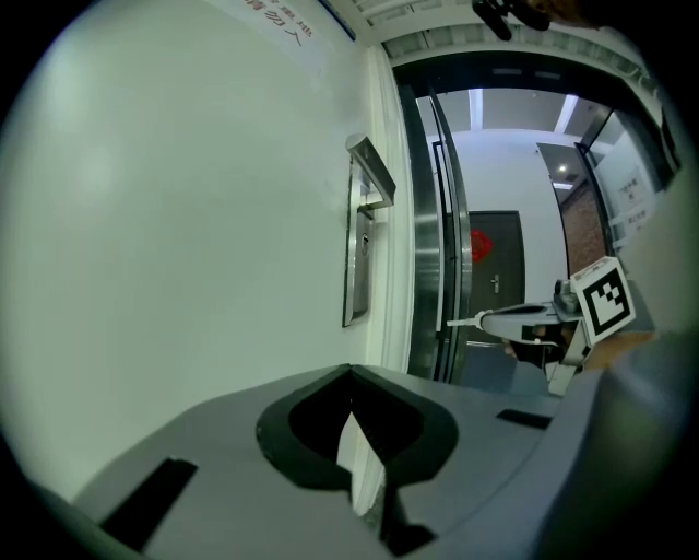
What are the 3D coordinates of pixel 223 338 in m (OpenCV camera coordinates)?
(-0.095, 0.044, 0.104)

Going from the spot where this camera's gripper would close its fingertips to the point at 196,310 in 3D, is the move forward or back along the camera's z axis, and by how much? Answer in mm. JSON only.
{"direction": "back", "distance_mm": 21}

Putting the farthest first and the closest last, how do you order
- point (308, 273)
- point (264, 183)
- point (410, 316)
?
point (410, 316), point (308, 273), point (264, 183)

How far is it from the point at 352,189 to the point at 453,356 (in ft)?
1.963

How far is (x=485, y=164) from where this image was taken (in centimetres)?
233.4

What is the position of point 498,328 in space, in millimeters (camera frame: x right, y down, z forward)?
(192, 62, 163)

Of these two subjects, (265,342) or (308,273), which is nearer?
(265,342)

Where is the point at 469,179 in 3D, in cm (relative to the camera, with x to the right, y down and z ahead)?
(238.2, -198.6, 252.4)

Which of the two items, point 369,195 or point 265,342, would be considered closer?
point 265,342

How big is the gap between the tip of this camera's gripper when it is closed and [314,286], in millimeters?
103

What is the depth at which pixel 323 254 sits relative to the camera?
0.659 feet

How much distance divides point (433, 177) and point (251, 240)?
671mm

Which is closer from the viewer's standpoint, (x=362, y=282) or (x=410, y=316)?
(x=362, y=282)

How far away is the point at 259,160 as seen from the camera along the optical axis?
122 mm

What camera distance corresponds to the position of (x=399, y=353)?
331 millimetres

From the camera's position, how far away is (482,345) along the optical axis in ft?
7.740

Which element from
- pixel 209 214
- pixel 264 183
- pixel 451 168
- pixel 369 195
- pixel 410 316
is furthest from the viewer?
pixel 451 168

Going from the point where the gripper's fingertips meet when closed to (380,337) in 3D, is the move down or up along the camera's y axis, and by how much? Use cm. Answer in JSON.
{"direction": "down", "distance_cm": 5.2}

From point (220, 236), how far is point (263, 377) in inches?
4.97

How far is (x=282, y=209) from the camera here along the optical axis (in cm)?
14.9

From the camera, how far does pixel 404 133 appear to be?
1.245 feet

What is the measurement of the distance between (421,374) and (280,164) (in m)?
0.664

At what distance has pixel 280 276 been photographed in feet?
0.494

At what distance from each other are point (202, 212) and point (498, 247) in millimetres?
3577

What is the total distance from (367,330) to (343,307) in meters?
0.092

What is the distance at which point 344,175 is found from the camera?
23.3cm

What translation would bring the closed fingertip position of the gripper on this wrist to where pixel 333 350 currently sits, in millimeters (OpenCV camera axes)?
(-28, 44, 108)
